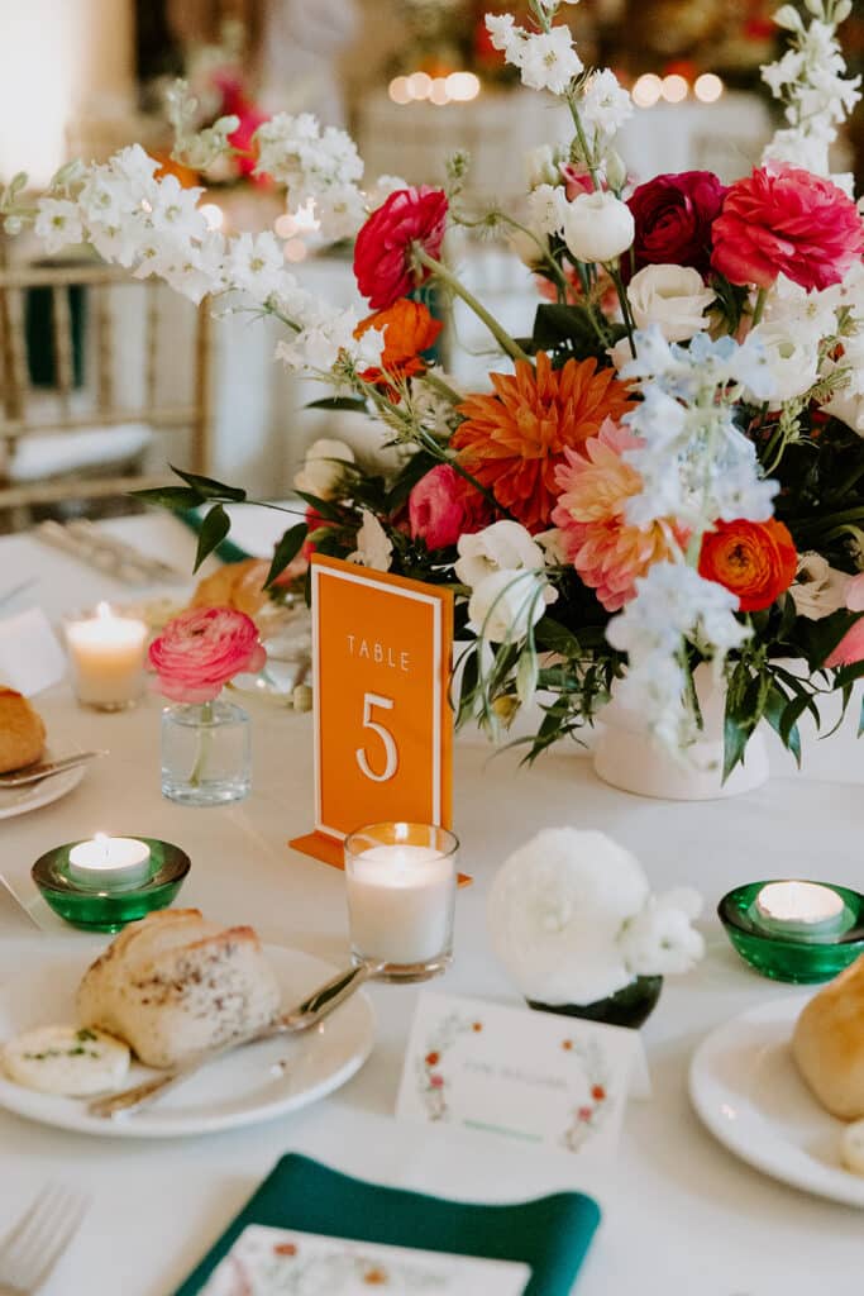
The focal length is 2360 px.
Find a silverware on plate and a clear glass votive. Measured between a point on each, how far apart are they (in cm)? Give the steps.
Silverware on plate: pixel (276, 1028), depth: about 106.4 cm
Clear glass votive: pixel (401, 899), depth: about 112.9 cm
Offset in the image plane: about 7.6 cm
Depth offset = 112.9 - 106.4 = 6.5 cm
Distance = sqrt(offset in the image plane^2 + depth offset^2) = sqrt(7.6^2 + 6.5^2) = 10.0 cm
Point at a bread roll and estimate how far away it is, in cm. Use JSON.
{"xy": [178, 986], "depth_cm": 104.3}
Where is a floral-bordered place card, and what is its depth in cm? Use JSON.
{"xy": [519, 1072], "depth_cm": 101.0}
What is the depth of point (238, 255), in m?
1.224
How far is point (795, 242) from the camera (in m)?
1.206
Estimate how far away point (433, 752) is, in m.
1.250
